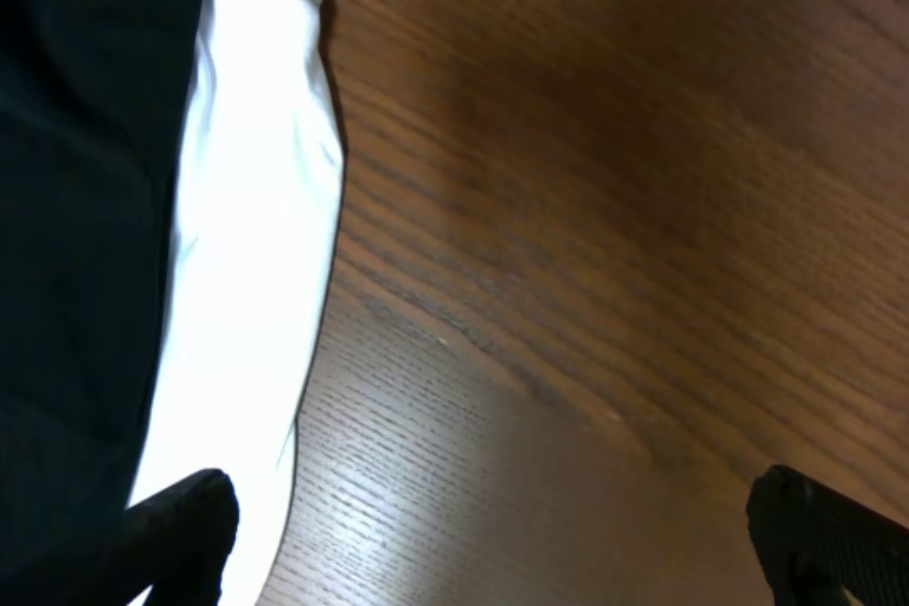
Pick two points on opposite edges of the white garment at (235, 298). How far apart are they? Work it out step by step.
Actual span ≈ 5.8 cm
Opposite edges: (170, 289), (320, 310)
Span in the image = √((320 − 170)² + (310 − 289)²) = 151 px
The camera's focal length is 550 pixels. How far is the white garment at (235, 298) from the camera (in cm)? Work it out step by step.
Distance from the camera = focal length × actual span ÷ span in the image = 550 × 5.8 ÷ 151 = 21.1 cm
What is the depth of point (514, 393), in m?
0.23
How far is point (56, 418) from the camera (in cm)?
21.1
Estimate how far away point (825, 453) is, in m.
0.24
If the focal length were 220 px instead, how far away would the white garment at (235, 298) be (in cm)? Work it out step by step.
Distance from the camera = focal length × actual span ÷ span in the image = 220 × 5.8 ÷ 151 = 8.5 cm
